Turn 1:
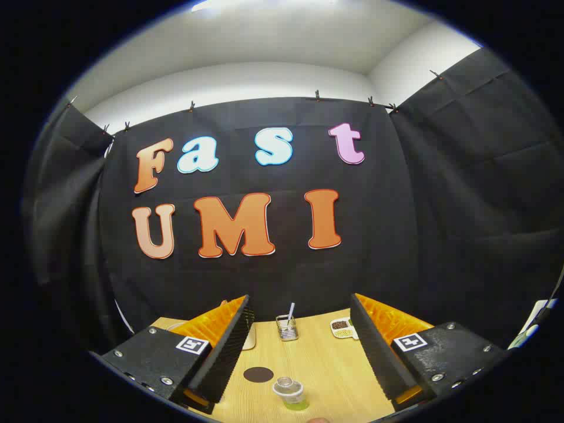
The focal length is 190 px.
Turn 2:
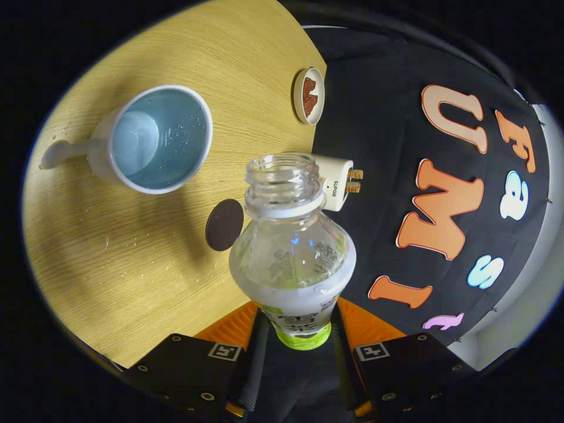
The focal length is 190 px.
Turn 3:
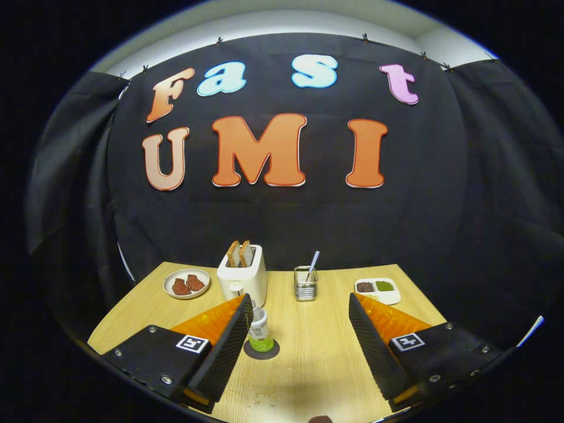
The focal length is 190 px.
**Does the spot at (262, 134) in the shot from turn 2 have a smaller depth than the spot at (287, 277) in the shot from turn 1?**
Yes

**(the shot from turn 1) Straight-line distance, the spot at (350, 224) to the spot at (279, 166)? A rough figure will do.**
46 cm

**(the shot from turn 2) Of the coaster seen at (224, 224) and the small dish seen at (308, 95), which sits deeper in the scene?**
The small dish

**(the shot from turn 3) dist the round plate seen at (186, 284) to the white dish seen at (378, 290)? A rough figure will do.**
70 cm

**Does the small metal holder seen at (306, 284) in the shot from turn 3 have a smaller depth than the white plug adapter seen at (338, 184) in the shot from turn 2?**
No

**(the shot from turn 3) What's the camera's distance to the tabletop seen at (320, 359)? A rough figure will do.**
32 cm

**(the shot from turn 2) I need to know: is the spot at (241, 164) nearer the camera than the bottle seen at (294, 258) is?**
No

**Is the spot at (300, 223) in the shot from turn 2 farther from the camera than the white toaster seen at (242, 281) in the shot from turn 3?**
No

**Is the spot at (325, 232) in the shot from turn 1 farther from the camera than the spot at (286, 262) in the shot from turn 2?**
Yes

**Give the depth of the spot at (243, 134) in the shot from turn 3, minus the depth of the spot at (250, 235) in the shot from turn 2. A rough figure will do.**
58 cm

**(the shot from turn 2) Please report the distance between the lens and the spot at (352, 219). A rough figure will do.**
66 cm

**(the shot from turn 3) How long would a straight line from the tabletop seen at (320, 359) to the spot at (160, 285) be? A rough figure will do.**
66 cm

